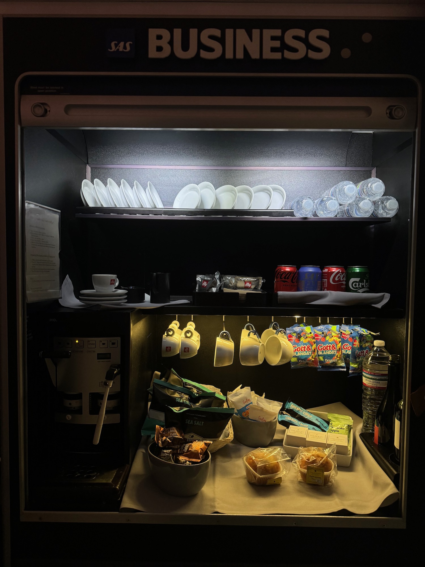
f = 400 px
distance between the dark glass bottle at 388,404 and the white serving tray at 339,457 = 199 mm
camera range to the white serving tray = 1091 mm
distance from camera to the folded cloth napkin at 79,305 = 1092 mm
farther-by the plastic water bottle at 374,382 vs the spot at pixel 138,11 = 238 mm
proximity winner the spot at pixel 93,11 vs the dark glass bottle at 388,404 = the spot at pixel 93,11
